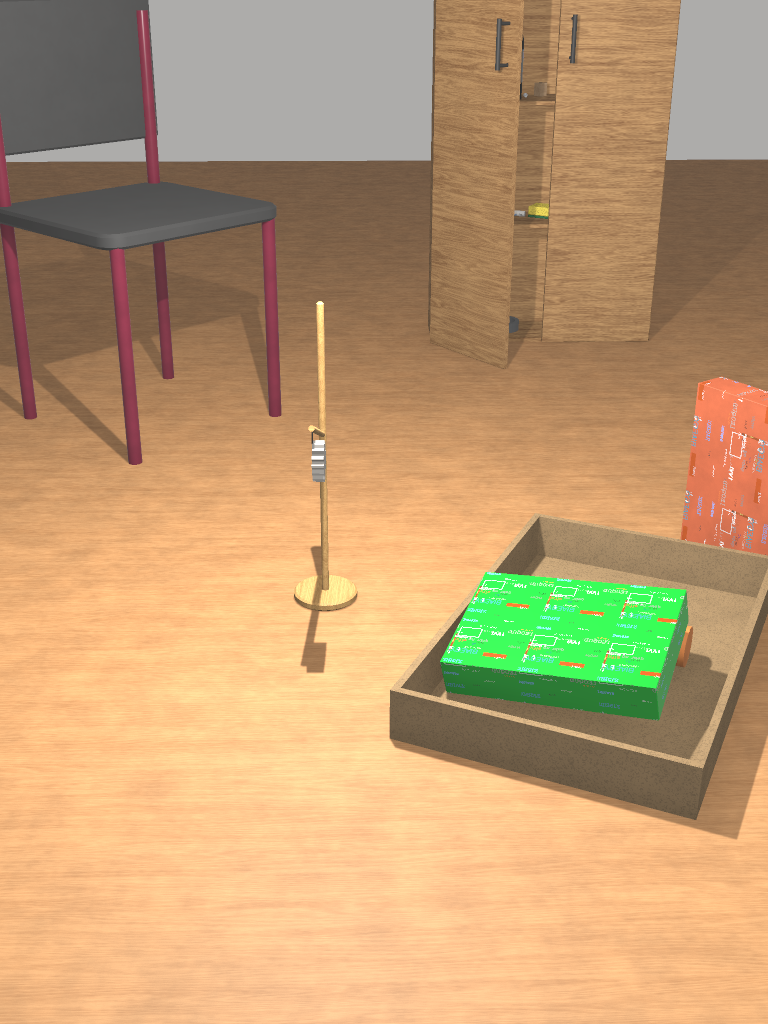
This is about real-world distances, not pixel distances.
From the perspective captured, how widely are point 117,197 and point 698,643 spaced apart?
5.093ft

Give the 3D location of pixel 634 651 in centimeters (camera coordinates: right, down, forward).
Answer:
(33.0, 18.4, 162.3)

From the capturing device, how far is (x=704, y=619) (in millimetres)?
1899

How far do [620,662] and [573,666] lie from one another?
0.061m

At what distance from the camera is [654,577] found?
2.024m

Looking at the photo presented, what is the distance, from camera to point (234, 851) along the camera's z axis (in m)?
1.414

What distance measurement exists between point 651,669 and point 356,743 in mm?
394

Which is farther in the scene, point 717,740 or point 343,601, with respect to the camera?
point 343,601

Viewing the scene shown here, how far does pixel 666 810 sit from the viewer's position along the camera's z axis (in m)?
1.479

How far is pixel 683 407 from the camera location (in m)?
2.782

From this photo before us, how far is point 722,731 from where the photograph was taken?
1.576 metres

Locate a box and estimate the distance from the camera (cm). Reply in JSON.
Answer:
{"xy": [568, 644], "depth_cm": 165.9}

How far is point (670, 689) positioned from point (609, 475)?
774 millimetres

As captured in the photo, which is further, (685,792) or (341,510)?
(341,510)

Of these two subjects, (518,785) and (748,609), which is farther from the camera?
(748,609)

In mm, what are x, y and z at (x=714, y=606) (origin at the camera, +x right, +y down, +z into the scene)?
(519, 149, 1937)

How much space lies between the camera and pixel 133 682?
173.8 centimetres

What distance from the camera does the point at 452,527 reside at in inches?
86.80
